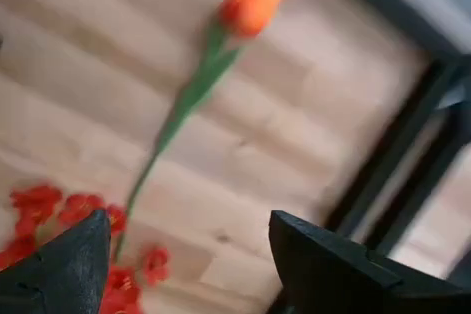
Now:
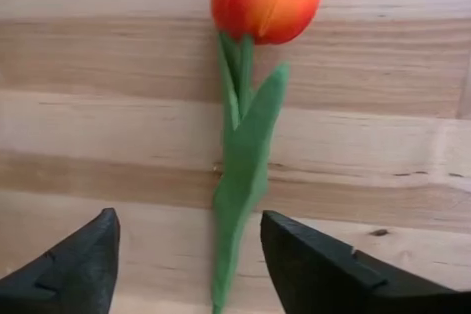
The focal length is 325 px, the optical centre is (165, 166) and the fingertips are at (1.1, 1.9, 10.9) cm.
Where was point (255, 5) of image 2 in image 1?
[246, 15]
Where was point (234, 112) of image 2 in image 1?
[209, 57]
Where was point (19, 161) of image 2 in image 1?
[84, 28]
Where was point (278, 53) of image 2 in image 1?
[239, 41]
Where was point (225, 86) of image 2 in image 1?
[209, 43]
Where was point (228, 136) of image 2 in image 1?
[201, 66]
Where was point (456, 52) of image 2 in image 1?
[300, 76]
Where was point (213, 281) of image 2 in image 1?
[159, 139]
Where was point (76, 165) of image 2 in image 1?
[116, 45]
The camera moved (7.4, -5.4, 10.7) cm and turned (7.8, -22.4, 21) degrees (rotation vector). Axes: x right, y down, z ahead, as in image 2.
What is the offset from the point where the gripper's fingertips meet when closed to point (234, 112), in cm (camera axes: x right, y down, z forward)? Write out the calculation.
In image 1: (209, 57)
Lens distortion: small
Corrected for the turn = (209, 57) rotated by (-7.8, 22.4, -21) degrees = (305, 61)
Parallax in x = 305 - 234 = 71 px
Pixels from centre = 305 - 165 = 140 px
Depth = (focal length * move right - pixels from centre * move ahead) / parallax = (325 * 7.4 - 140 * 10.7) / 71 = (2405 - 1498) / 71 = 907 / 71 = 12.8 cm
Right of the camera = (x - centre x) * depth / focal length = (234 - 165) * 12.8 / 325 = 2.7 cm
Down from the camera = (y - centre y) * depth / focal length = (112 - 166) * 12.8 / 325 = -2.1 cm
From the fingertips = (right, down, depth) - fingertips = (2.7, -2.1, 12.8) - (1.1, 1.9, 10.9) = (1.6, -4.0, 1.9) cm
Between the fingers? no
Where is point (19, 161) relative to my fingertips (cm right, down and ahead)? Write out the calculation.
In image 1: (84, 28)
Lens distortion: small
Corrected for the turn = (84, 28) rotated by (-7.8, 22.4, -21) degrees = (178, 94)
Parallax in x = 178 - 19 = 159 px
Pixels from centre = 178 - 165 = 13 px
Depth = (focal length * move right - pixels from centre * move ahead) / parallax = (325 * 7.4 - 13 * 10.7) / 159 = (2405 - 139.1) / 159 = 2265.9 / 159 = 14.3 cm
Right of the camera = (x - centre x) * depth / focal length = (19 - 165) * 14.3 / 325 = -6.4 cm
Down from the camera = (y - centre y) * depth / focal length = (161 - 166) * 14.3 / 325 = -0.2 cm
From the fingertips = (right, down, depth) - fingertips = (-6.4, -0.2, 14.3) - (1.1, 1.9, 10.9) = (-7.5, -2.1, 3.4) cm
Between the fingers? no
